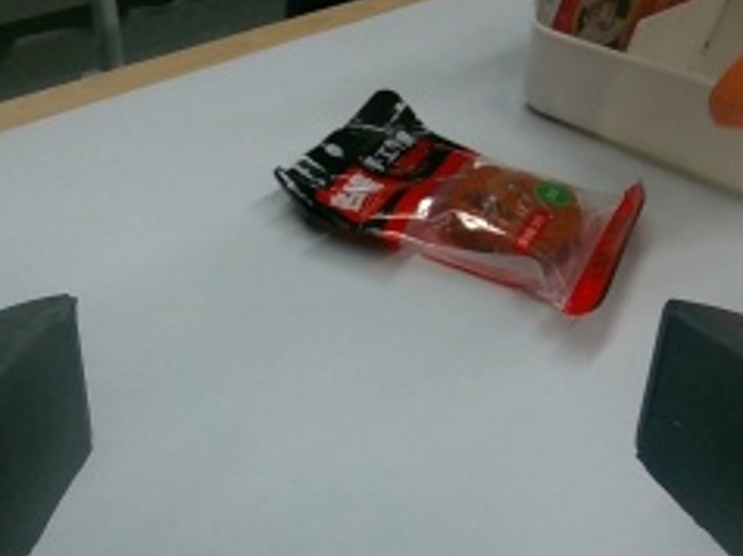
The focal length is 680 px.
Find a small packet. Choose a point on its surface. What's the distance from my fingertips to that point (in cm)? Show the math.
Where the fingertips would meet: at (351, 330), depth ≈ 10.8 cm
Small packet: at (401, 188), depth ≈ 31.4 cm
Forward = object depth - fingertip depth = 31.4 - 10.8 = 20.6 cm
Right of the fingertips ≈ 3.2 cm
Down from the fingertips ≈ -7.4 cm
Distance = sqrt(forward^2 + right^2 + down^2) = sqrt(20.6^2 + 3.2^2 + (-7.4)^2) = 22.1 cm
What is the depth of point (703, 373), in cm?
7.3
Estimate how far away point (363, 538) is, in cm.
20.0
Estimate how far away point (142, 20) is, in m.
2.252
